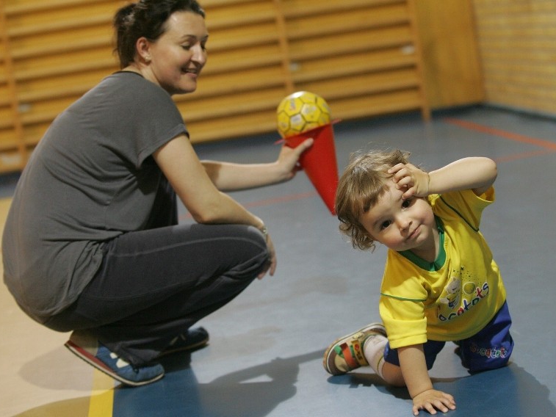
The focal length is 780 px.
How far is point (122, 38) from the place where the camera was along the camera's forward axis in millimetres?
2440

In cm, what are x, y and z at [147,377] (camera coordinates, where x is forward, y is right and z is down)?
(245, -41, 53)

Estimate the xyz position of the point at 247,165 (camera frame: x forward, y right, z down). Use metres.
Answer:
(2.78, -0.11, -0.15)

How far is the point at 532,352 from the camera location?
2204 mm

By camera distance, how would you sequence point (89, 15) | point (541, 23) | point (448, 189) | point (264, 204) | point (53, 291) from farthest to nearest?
point (89, 15) > point (541, 23) > point (264, 204) > point (53, 291) > point (448, 189)

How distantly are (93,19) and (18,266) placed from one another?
5.28m

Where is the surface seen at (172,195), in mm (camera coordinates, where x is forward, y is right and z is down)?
(2617, -357, -43)

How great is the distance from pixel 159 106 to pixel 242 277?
593 millimetres

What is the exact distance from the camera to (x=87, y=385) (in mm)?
2532

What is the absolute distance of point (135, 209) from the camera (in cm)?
238

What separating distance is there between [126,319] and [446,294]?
104 cm

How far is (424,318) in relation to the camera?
1953mm

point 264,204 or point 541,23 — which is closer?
point 264,204

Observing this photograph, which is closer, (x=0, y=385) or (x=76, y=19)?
(x=0, y=385)

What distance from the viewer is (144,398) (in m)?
2.35

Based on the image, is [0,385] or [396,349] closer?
[396,349]

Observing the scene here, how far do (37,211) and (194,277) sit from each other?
0.51 m

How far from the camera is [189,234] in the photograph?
93.6 inches

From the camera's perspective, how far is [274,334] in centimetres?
272

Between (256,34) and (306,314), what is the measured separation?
5005 millimetres

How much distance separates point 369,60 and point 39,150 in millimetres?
5551

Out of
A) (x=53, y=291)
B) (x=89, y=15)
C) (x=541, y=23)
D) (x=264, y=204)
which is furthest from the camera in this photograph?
(x=89, y=15)

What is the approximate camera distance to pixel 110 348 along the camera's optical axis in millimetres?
2435
